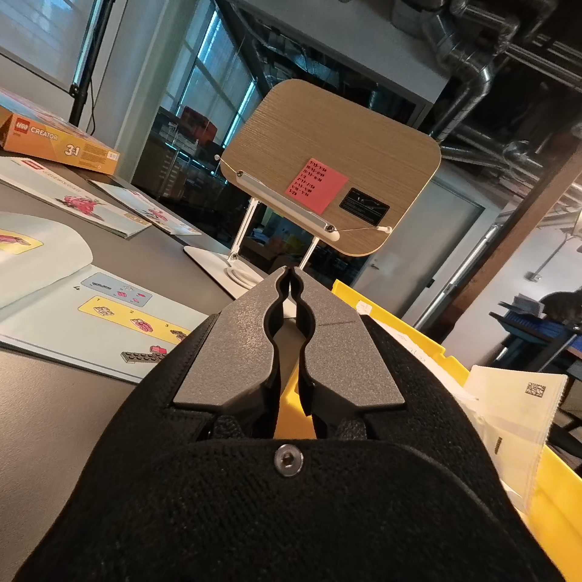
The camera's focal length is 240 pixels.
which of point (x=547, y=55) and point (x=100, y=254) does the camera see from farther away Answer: Point (x=547, y=55).
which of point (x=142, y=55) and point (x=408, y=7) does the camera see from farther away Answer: Point (x=142, y=55).
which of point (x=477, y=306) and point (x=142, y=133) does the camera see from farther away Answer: Point (x=477, y=306).
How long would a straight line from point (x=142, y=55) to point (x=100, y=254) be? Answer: About 3.66 m.
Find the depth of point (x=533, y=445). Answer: About 0.18 m.
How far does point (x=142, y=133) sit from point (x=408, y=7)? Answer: About 3.03 m.
